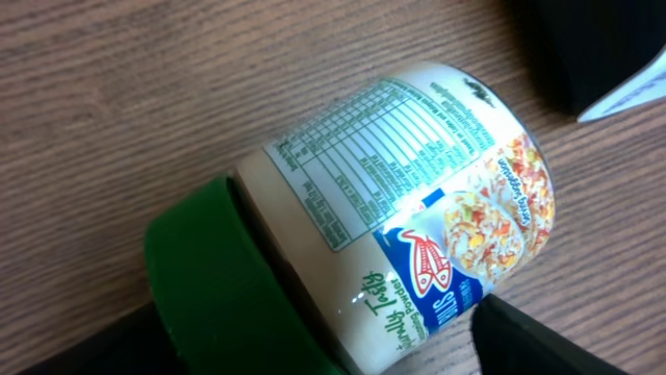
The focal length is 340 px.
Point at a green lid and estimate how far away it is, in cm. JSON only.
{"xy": [236, 329], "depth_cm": 6.4}
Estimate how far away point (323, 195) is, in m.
0.067
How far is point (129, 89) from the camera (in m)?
0.132
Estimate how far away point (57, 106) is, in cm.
12.9
